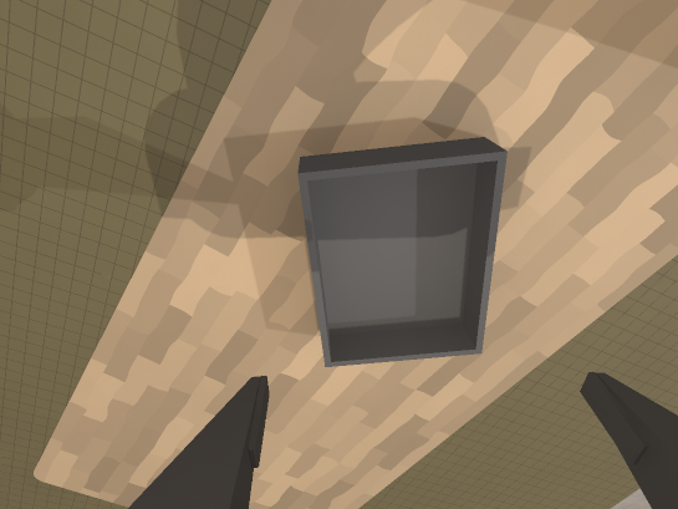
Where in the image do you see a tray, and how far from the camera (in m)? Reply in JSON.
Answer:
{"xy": [402, 248], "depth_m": 0.193}

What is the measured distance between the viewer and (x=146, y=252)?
190 millimetres

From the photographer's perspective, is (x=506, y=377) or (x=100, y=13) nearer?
(x=100, y=13)

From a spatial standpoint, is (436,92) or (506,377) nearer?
(436,92)

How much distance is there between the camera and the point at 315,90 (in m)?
0.158

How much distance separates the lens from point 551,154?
0.177 meters

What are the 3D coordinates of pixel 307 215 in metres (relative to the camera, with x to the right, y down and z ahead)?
(-0.013, -0.016, 0.160)

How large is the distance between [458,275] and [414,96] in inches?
3.57

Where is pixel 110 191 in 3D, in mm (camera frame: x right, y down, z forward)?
(-104, -29, 174)

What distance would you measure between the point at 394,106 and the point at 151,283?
0.481 ft

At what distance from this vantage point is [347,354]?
20.5cm

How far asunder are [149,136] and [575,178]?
189 mm

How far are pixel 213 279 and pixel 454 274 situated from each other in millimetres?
123

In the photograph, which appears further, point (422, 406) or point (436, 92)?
point (422, 406)

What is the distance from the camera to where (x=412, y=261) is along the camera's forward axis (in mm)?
197

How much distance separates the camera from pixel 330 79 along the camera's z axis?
156 mm

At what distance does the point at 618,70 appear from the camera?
161mm

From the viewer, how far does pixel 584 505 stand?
322 millimetres
